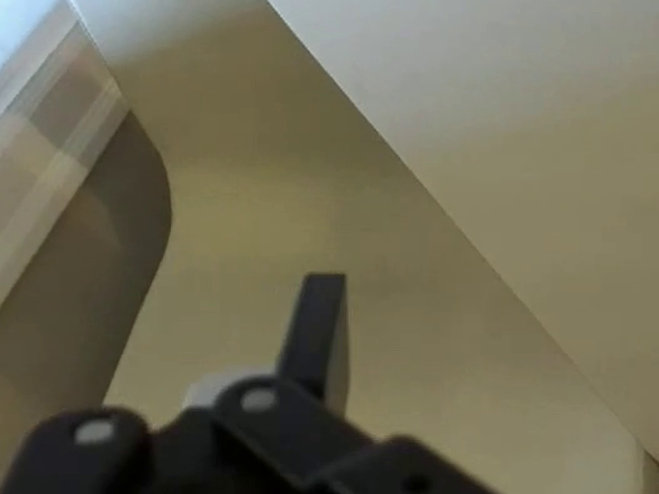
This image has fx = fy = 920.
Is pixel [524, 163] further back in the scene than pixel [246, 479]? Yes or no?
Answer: yes
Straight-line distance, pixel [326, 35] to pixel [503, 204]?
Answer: 13.0 cm
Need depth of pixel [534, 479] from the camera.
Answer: 64.2 cm
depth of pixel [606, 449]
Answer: 63.4 cm
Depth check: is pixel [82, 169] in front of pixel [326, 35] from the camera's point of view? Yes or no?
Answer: no
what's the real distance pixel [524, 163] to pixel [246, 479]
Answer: 35.7 cm
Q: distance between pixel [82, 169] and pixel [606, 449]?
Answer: 59.0 cm
